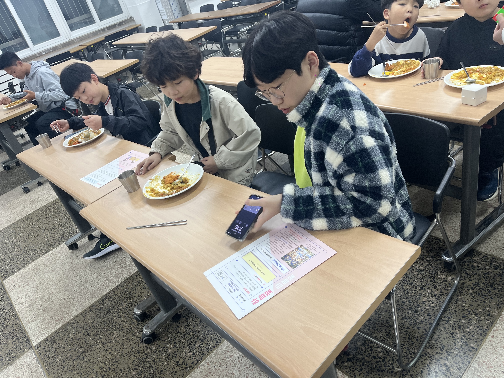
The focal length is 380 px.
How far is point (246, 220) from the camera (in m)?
1.119
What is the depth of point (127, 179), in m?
1.520
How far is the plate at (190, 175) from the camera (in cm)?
150.0
